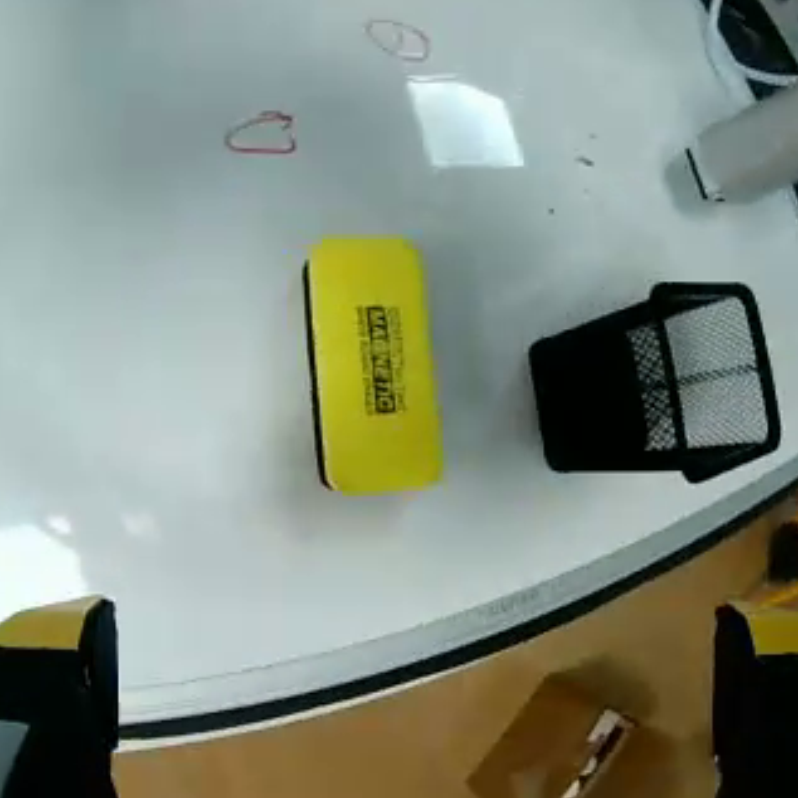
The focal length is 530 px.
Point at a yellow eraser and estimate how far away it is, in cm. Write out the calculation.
Position in the image: (378, 426)
Edge pixels: (361, 237), (382, 491)
Apparent size = √((382 − 361)² + (491 − 237)²) = 255 px
True size ≈ 10.8 cm
Distance from the camera = focal length × true size ÷ apparent size = 530 × 10.8 ÷ 255 = 22.4 cm
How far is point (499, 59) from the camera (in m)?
0.311
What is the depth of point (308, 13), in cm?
26.5
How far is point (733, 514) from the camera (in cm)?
32.5
